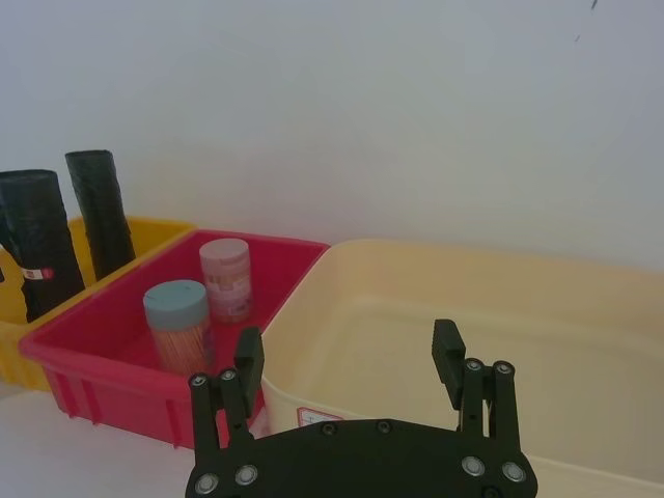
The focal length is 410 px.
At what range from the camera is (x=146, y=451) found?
29.1 centimetres

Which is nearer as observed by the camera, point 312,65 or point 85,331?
point 85,331

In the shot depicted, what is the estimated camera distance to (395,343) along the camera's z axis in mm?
399

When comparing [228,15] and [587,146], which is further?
[228,15]

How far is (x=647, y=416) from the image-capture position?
1.009 ft

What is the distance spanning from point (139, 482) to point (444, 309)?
1.032ft

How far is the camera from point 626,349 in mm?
370

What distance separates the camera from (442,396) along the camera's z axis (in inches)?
13.19

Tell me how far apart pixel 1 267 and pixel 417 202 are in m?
0.456

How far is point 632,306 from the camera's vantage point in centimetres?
38.4

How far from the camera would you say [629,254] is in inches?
15.23

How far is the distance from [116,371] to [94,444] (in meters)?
0.074

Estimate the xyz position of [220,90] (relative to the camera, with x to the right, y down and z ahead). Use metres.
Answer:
(-0.135, -0.188, 0.482)

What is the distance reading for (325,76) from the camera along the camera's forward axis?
16.94 inches

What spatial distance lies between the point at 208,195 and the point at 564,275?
430mm

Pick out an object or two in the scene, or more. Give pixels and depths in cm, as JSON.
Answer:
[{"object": "plain roll", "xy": [99, 208], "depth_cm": 43.7}, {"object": "garbage bag", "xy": [36, 233], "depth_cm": 35.3}]

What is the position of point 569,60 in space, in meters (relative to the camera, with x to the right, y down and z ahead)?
(0.196, -0.158, 0.337)

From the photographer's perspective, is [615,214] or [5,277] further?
[5,277]
